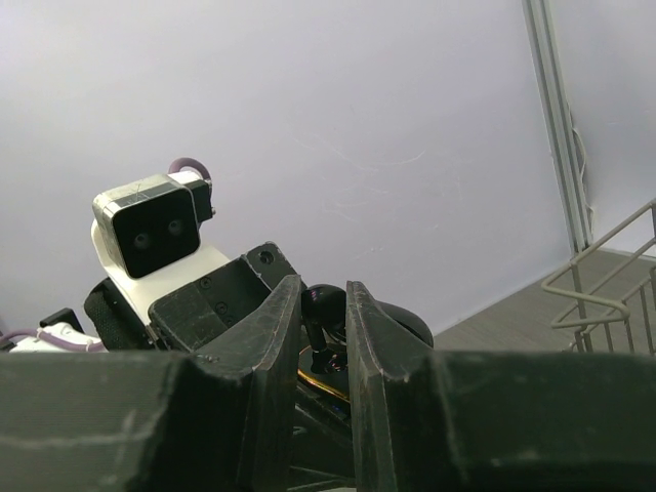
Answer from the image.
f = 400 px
what depth is the spot at pixel (x=330, y=332) at
I need it in cm.
Answer: 15.4 cm
what depth is the spot at pixel (x=153, y=203) at
I need it in cm.
Answer: 18.8 cm
what depth is the spot at pixel (x=476, y=259) at
I need it in cm.
Answer: 78.5 cm
what depth is the spot at pixel (x=216, y=219) at
I need it in cm.
Answer: 64.0 cm
what depth is the spot at pixel (x=309, y=281) at
I need it in cm.
Answer: 69.9 cm
what depth is the spot at pixel (x=480, y=118) at
I need it in cm.
Answer: 73.4 cm
What is the distance between the camera and the spot at pixel (x=50, y=36) in cm?
Answer: 53.6 cm
